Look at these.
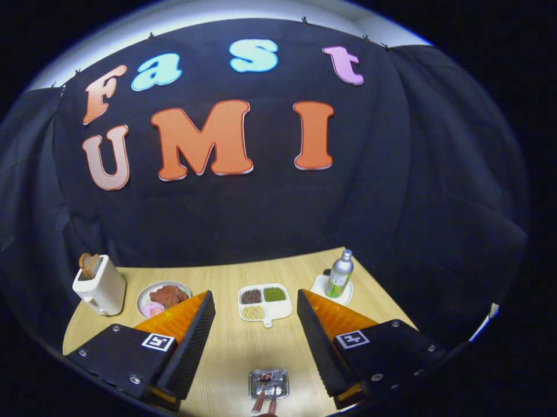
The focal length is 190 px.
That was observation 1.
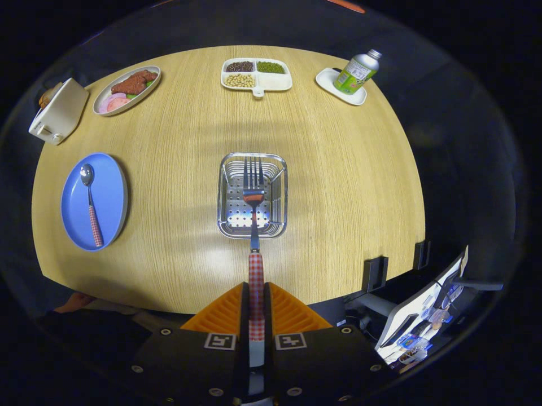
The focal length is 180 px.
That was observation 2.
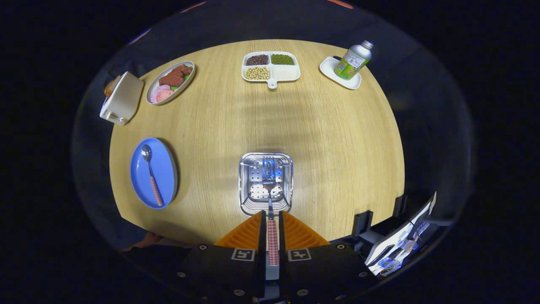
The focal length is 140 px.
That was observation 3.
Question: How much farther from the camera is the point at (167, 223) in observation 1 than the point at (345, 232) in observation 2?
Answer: 13.1 inches.

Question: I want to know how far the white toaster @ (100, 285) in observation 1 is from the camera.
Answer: About 12.5 inches.

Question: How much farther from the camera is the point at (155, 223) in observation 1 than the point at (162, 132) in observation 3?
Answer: 13.3 inches.

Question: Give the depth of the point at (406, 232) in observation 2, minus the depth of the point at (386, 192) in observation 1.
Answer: -16.4 inches.

